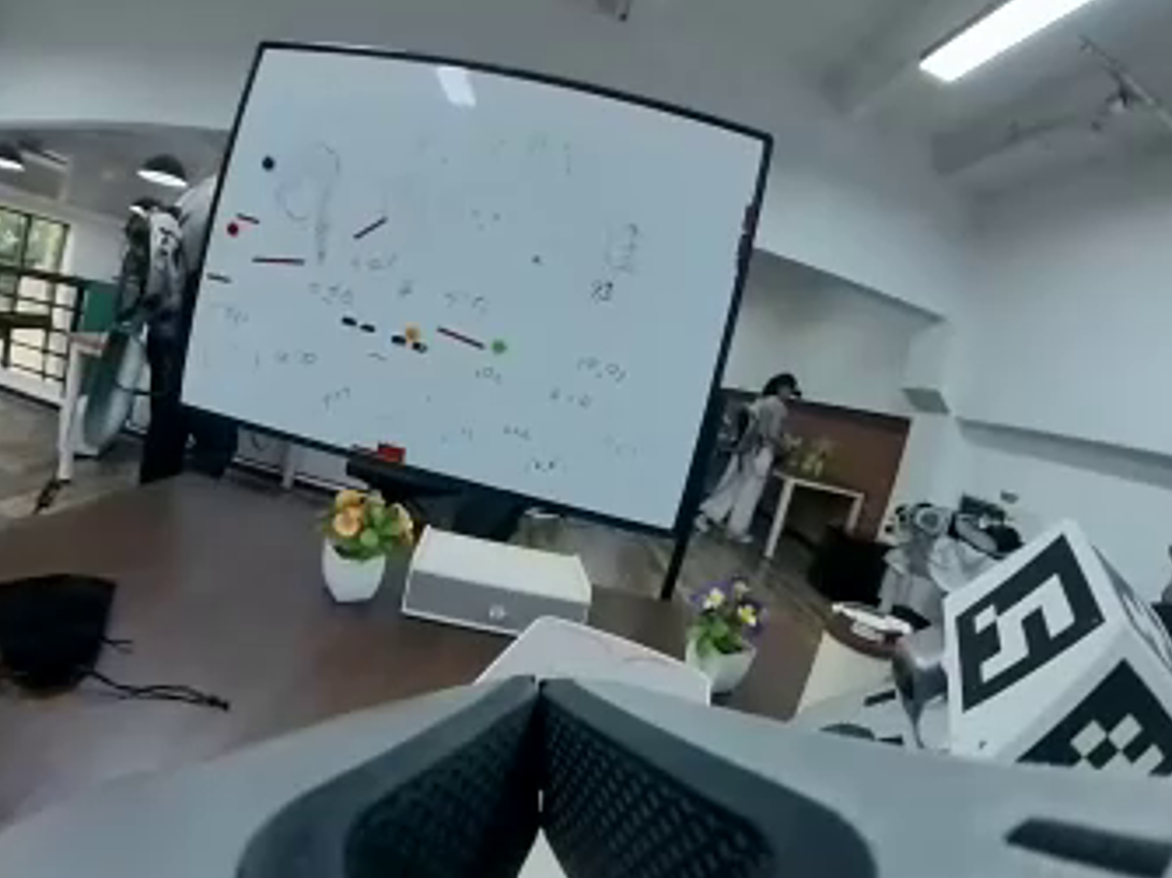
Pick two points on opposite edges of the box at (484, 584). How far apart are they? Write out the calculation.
Real size ≈ 23.5 cm
Opposite edges: (412, 571), (591, 605)
Size in the image = sqrt((591 - 412)^2 + (605 - 571)^2) = 182 px
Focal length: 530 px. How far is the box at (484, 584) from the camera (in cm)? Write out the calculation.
Depth = focal length * real size / size in the image = 530 * 23.5 / 182 = 68.4 cm
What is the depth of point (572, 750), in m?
0.090
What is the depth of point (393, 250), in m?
1.046
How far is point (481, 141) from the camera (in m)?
1.012
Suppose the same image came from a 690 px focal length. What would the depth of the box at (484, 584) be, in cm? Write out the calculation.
Depth = focal length * real size / size in the image = 690 * 23.5 / 182 = 89.1 cm
